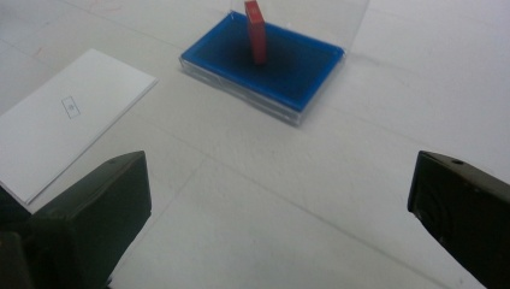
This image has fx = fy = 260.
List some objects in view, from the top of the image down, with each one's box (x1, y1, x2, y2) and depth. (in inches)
1. red stamp: [245, 0, 267, 65], 8.4 in
2. blue ink pad: [180, 11, 345, 116], 9.2 in
3. white paper: [0, 49, 156, 205], 9.2 in

